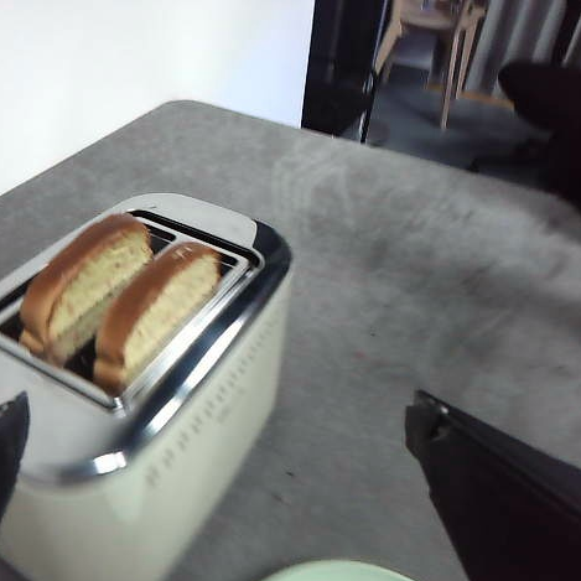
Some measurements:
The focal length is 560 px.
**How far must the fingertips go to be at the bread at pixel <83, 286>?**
approximately 22.0 cm

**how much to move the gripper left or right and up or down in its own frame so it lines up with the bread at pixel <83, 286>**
left by 8.2 cm and down by 3.9 cm

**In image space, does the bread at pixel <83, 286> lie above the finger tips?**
yes

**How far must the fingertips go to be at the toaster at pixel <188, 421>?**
approximately 19.5 cm

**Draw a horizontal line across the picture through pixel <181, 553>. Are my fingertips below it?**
no

